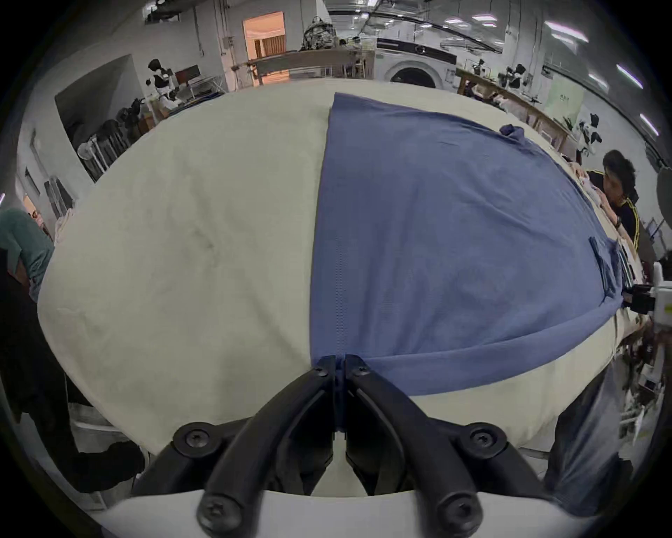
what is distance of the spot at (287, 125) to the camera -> ~25.4 cm.
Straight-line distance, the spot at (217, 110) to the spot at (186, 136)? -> ~17.2 cm.
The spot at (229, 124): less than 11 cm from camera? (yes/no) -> No.
